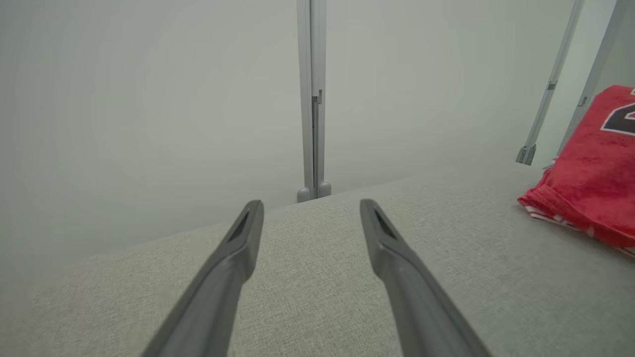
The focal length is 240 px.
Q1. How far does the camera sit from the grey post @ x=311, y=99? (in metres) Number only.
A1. 0.643

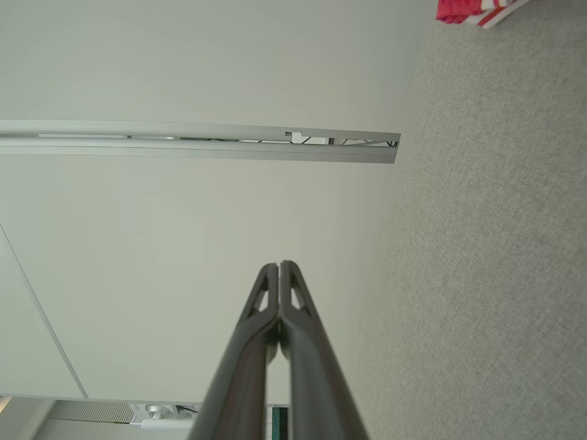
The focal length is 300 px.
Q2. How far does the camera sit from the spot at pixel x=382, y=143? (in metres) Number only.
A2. 0.736

